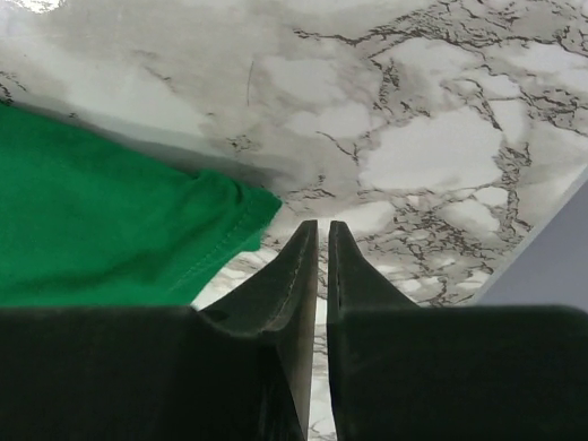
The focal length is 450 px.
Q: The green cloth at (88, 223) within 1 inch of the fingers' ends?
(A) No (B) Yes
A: (A)
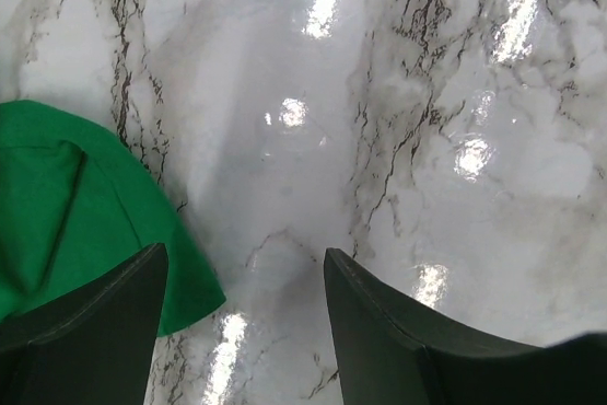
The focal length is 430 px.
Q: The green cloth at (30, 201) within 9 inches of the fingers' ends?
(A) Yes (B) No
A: (A)
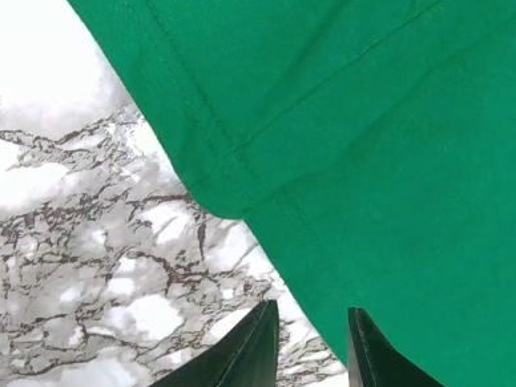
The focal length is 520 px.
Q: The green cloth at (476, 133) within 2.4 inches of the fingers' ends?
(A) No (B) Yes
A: (A)
